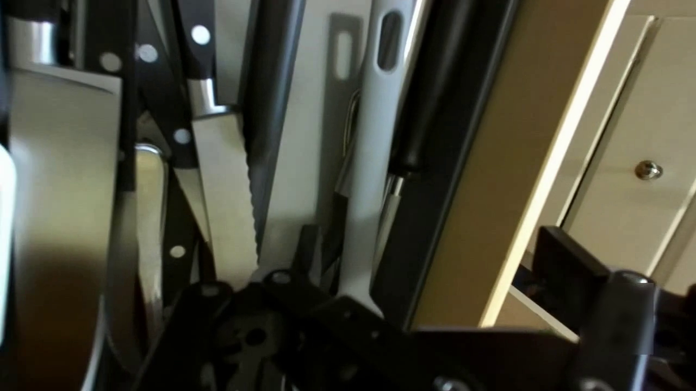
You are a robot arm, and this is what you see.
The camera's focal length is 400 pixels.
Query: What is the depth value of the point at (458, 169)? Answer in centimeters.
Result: Around 24.7 centimeters.
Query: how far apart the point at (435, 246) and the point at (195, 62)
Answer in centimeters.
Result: That's roughly 18.0 centimeters.
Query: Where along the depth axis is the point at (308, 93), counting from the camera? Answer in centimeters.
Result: That's 22.8 centimeters.
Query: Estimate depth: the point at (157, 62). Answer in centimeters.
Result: Approximately 17.8 centimeters.
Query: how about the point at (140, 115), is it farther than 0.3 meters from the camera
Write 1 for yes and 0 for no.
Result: 0
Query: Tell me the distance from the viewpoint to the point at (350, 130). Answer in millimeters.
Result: Depth: 246 millimeters.
